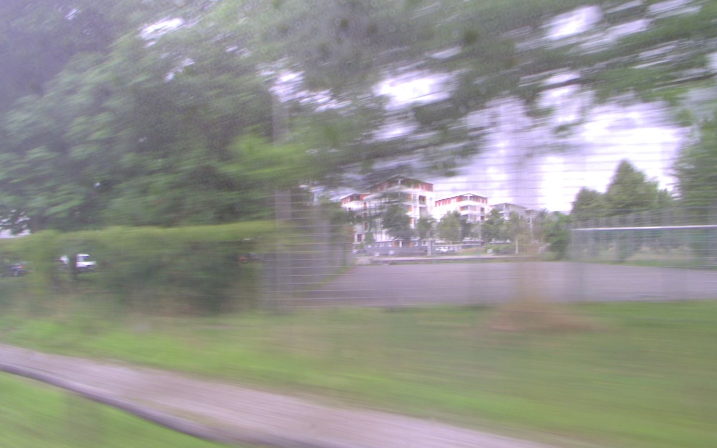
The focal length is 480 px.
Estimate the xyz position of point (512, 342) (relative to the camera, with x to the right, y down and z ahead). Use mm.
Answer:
(2361, 1735, 7175)

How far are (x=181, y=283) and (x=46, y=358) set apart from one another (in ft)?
16.7

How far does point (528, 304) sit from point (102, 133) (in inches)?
427

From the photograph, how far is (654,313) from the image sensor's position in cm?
1045

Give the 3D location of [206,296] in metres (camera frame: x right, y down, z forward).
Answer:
(-3.91, 1.80, 12.63)

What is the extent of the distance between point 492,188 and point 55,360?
992 cm

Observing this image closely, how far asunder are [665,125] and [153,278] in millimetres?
10982

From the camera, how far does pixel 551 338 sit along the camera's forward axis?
285 inches

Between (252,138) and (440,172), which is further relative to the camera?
(440,172)

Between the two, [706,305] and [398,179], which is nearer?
[398,179]

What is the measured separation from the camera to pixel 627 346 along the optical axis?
678 centimetres

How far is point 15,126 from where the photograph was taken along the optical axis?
1360 cm

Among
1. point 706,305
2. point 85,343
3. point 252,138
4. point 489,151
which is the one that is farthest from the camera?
point 706,305

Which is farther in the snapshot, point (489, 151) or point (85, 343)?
point (489, 151)

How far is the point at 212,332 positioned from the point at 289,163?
3.63 meters

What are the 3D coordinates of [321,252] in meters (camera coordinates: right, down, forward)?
(-1.96, 1.47, 25.76)

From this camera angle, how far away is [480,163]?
489 inches

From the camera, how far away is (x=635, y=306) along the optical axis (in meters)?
11.4

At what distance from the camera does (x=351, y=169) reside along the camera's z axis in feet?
27.0

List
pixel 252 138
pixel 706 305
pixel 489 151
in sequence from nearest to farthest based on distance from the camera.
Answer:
1. pixel 252 138
2. pixel 489 151
3. pixel 706 305

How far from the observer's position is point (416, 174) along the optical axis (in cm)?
834

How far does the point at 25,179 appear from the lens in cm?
1442

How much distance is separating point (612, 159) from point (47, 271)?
13030 mm
